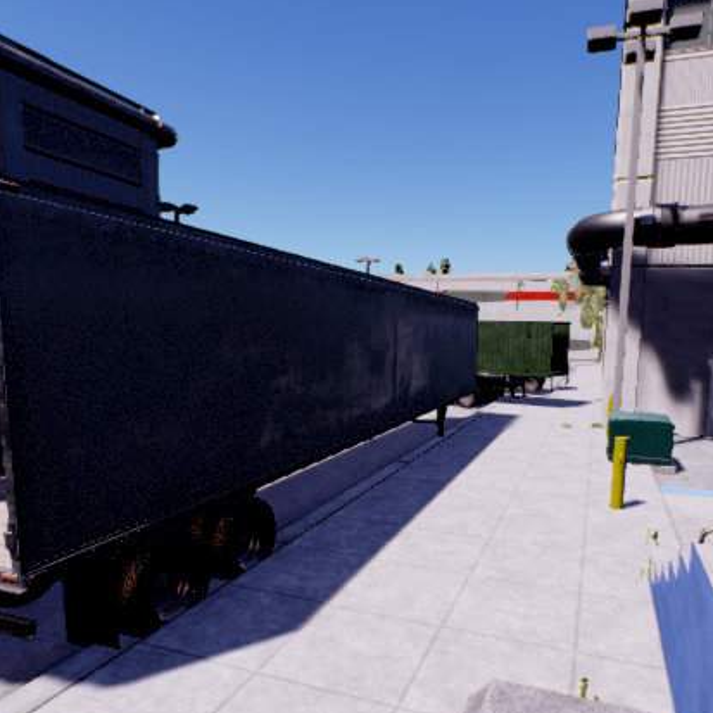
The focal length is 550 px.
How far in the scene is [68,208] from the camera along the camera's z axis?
4.45 metres

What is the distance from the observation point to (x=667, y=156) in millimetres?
15816

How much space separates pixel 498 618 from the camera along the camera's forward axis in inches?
204

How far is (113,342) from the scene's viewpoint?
4816mm

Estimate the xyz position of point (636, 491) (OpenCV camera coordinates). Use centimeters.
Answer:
(519, 250, 954)

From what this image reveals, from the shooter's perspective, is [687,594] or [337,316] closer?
[687,594]

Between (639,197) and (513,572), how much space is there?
540 inches

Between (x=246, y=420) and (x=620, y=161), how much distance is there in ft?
48.4

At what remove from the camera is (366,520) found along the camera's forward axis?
8.18 meters

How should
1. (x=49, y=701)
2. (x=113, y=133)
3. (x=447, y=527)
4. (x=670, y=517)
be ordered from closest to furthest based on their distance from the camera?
(x=49, y=701), (x=447, y=527), (x=670, y=517), (x=113, y=133)

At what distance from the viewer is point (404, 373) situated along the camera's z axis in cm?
1142

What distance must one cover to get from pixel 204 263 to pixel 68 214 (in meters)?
1.52

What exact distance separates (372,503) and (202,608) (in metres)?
3.89

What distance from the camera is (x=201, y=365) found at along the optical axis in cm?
578

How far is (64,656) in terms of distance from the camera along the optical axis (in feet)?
16.9

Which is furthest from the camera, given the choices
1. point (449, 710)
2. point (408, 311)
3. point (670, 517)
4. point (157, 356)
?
point (408, 311)

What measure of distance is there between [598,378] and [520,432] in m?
23.2

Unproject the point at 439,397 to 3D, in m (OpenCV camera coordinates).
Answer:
(2.17, 1.10, 13.89)

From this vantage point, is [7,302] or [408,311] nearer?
[7,302]

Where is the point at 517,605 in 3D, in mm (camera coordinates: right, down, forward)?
(1700, 2628, 5453)

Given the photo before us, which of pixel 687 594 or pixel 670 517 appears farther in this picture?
pixel 670 517

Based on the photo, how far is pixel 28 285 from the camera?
13.7 ft

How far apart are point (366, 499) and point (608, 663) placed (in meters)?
5.24
